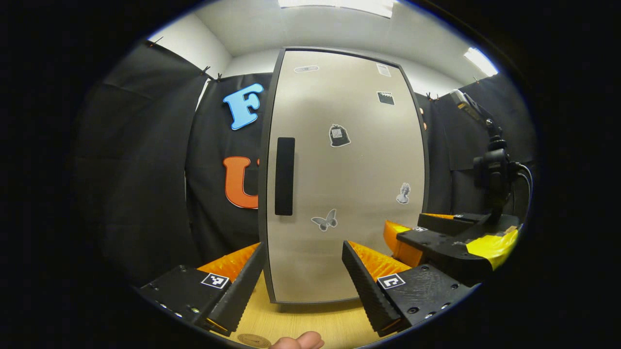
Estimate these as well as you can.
Report the depth value at the bag near <339, 135>.
A. 29.0 cm
B. 45.1 cm
C. 18.6 cm

A

Say the depth of the bust near <402, 194>.
A. 29.0 cm
B. 59.4 cm
C. 41.5 cm

A

Not the pixel distance, the real one: how far is the bag near <339, 135> from the tall pale cabinet door near <347, 179>?
A. 6.1 cm
B. 9.8 cm

B

